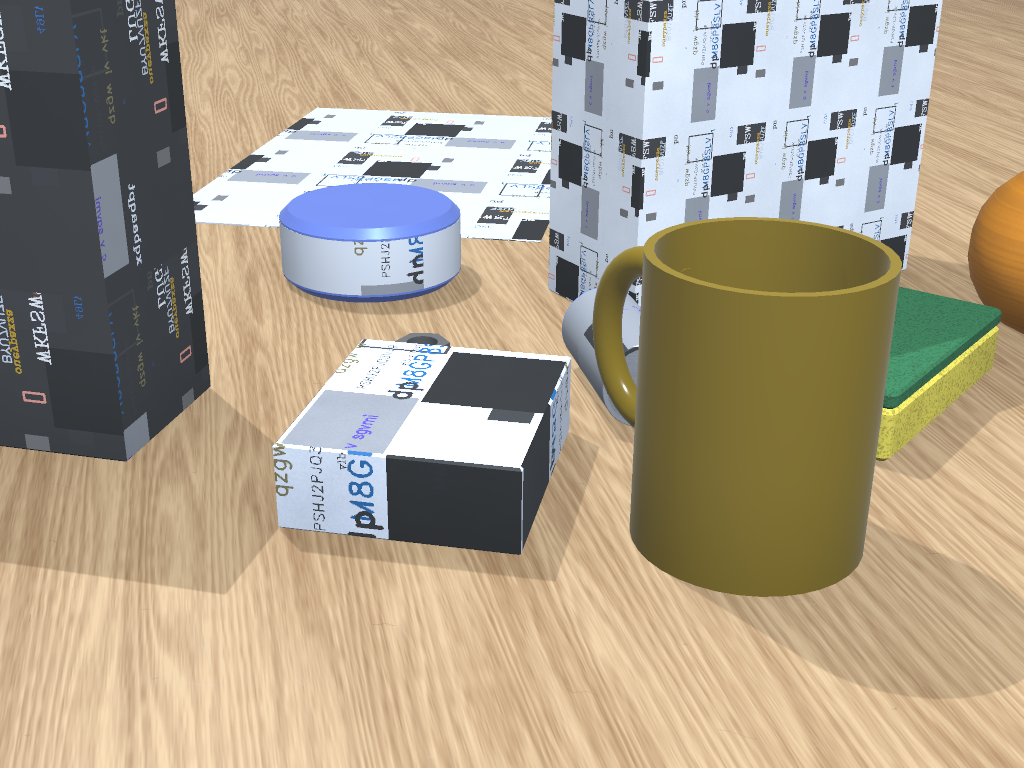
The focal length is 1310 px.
Checking: how far is the spot at pixel (537, 741) from my camera right now?
A. 14 cm B. 69 cm C. 32 cm
Answer:
C
Which has the larger distance to the camera, the mug @ (752, 397) or the can @ (370, 242)?
A. the can B. the mug
Answer:
A
For this photo, is the spot at pixel (857, 424) or the spot at pixel (909, 500) closer to the camera?
A. the spot at pixel (909, 500) B. the spot at pixel (857, 424)
Answer:
B
which of the spot at pixel (745, 413) and the spot at pixel (629, 471) does the camera see from farther away
A. the spot at pixel (629, 471) B. the spot at pixel (745, 413)
Answer:
A
What is the range offset of the spot at pixel (169, 113) behind the spot at pixel (950, 579)?
A. 7 cm B. 1 cm C. 4 cm D. 2 cm
Answer:
A
the depth at the box @ (426, 446)?
A. 23 cm B. 39 cm
Answer:
B
